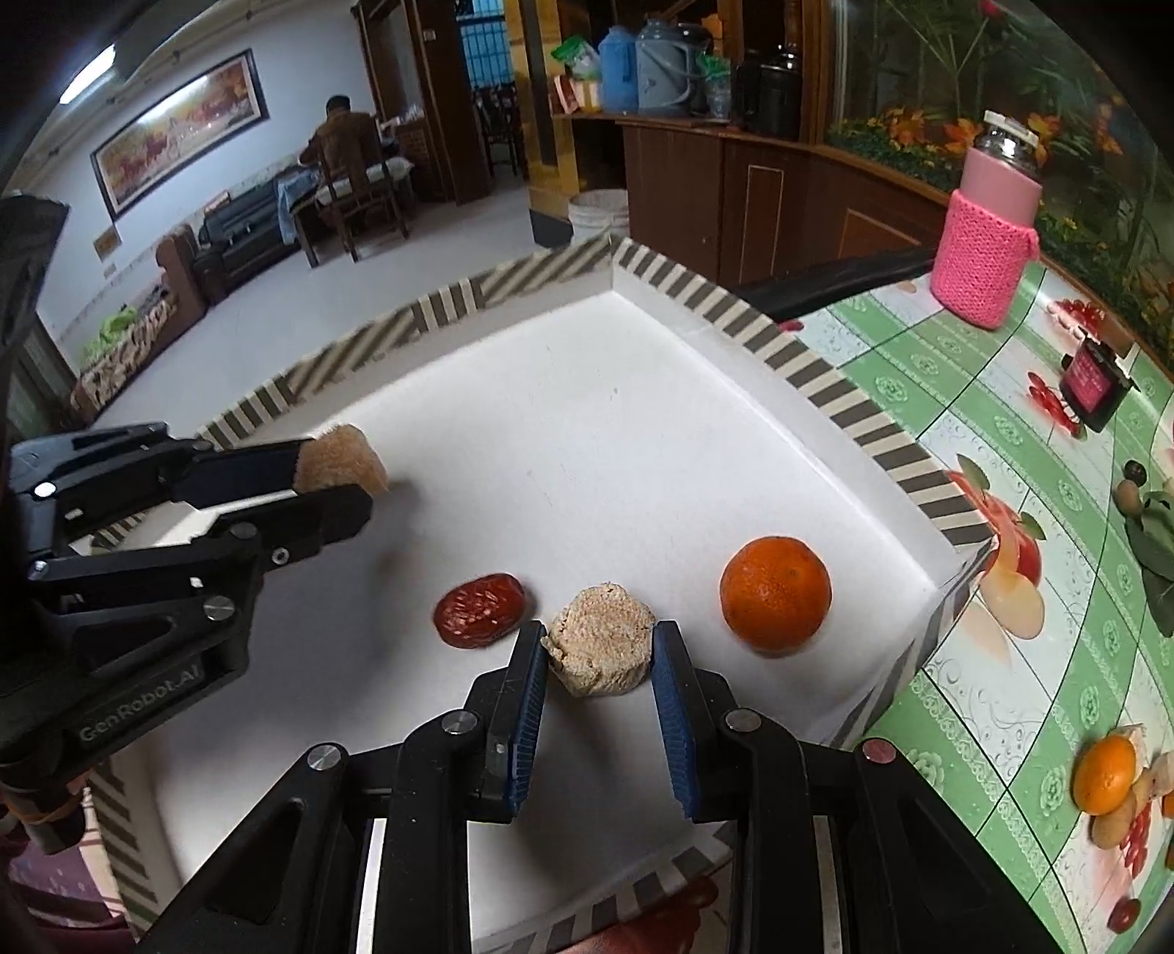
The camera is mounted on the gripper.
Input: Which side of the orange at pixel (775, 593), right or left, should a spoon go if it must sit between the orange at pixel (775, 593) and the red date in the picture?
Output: left
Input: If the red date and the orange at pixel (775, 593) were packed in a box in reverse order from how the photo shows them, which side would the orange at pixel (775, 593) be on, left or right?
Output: left
